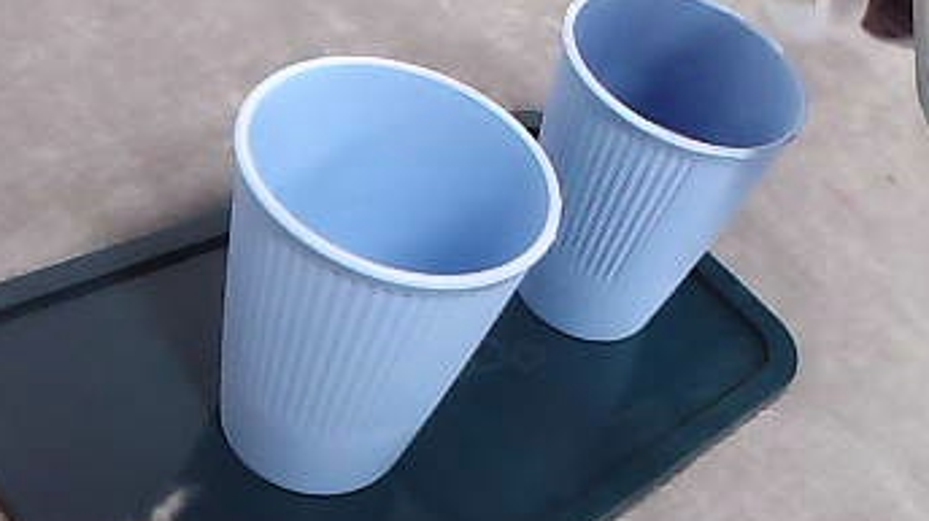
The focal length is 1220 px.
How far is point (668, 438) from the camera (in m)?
0.433
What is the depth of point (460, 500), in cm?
38.6
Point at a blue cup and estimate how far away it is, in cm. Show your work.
Location: (392, 214)
Opposite edges: (378, 475), (404, 66)
Apparent size = √((404 − 378)² + (475 − 66)²) = 410 px
Real size ≈ 12.1 cm
Depth = focal length × real size / apparent size = 1220 × 12.1 / 410 = 36.0 cm
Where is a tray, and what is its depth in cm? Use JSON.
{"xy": [68, 376], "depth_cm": 36.7}
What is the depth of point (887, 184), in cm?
60.4
